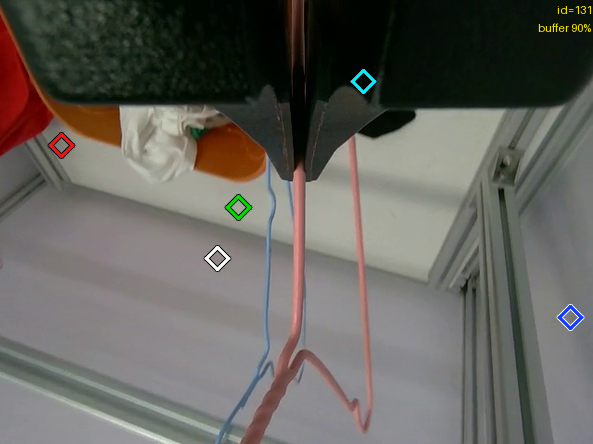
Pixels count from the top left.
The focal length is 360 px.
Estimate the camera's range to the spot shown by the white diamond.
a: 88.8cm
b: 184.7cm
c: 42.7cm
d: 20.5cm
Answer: a
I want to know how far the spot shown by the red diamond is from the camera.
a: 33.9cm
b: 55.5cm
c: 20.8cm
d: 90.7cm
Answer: d
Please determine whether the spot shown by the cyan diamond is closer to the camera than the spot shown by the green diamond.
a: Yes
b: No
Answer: a
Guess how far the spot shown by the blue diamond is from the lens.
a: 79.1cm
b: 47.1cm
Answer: b
